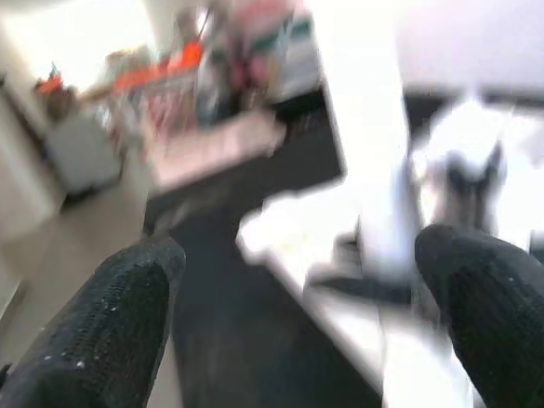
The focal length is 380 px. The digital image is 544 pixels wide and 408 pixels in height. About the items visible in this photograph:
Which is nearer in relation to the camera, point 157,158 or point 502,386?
point 502,386

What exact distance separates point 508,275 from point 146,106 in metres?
1.37

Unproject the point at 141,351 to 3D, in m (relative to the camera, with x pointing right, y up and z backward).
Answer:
(-0.025, -0.029, -0.073)

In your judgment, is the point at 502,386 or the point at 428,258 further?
the point at 428,258

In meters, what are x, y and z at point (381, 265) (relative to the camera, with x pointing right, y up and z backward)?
(0.064, -0.036, -0.218)

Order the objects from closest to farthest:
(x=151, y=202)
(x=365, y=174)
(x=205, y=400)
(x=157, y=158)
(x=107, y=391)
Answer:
(x=107, y=391) < (x=365, y=174) < (x=205, y=400) < (x=151, y=202) < (x=157, y=158)

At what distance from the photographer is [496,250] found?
75 millimetres

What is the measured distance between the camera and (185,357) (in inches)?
16.82

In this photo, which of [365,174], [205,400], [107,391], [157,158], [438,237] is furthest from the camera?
[157,158]

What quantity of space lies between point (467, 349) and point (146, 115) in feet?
4.47

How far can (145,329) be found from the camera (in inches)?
2.95

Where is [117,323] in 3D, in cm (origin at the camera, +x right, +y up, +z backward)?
(-2.7, -2.1, -6.6)

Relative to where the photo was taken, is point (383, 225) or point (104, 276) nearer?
point (104, 276)

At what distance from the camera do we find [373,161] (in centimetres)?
20.9

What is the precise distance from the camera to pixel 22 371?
0.06m

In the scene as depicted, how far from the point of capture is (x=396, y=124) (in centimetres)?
20.5

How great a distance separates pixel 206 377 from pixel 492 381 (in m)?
0.37

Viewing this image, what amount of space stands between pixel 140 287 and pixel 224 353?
1.218ft

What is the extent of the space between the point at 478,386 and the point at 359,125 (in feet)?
0.50

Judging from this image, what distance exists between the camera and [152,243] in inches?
3.65

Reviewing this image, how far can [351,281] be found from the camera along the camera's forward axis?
23.3cm

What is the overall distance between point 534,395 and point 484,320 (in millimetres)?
14

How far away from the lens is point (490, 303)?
0.07 metres
